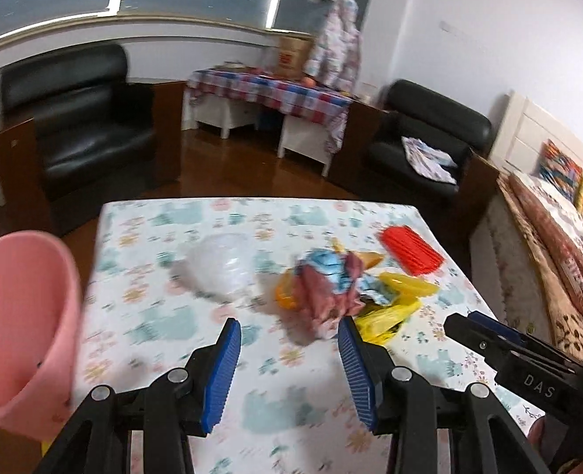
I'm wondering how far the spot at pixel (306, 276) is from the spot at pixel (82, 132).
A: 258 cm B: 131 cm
B

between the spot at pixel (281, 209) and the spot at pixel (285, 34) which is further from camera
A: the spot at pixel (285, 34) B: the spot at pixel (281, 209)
A

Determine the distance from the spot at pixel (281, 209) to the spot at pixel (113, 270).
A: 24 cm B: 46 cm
A

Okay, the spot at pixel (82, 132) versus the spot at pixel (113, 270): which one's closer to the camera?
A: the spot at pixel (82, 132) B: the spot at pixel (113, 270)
B

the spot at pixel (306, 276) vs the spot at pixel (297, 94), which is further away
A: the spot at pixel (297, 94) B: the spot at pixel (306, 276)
A

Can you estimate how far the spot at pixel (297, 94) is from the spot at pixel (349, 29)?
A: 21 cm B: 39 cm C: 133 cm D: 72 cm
D

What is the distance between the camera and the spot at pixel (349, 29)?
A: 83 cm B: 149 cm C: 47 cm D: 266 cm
B

